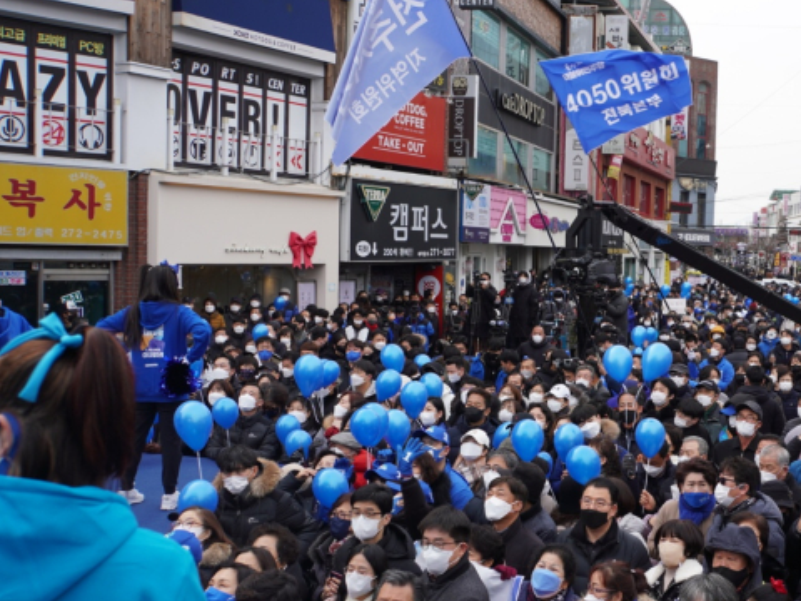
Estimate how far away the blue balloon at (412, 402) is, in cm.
882.0
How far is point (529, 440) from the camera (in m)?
7.645
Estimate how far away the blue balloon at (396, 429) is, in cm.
767.4
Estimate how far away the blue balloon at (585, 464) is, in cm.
688.3
